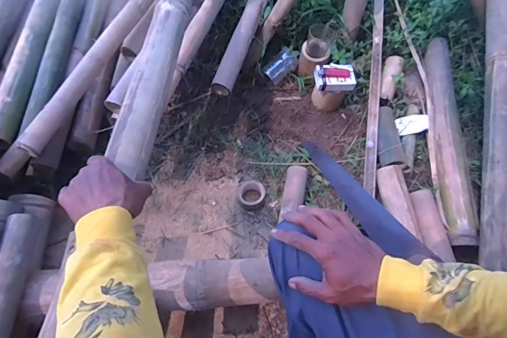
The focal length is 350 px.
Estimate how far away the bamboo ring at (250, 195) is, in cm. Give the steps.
Endpoints: (251, 180), (251, 210)
Actual span ≈ 7.3 cm
Span in pixels = 210 - 180 = 30 px
Depth = focal length * actual span / span in pixels = 350 * 7.3 / 30 = 85.2 cm
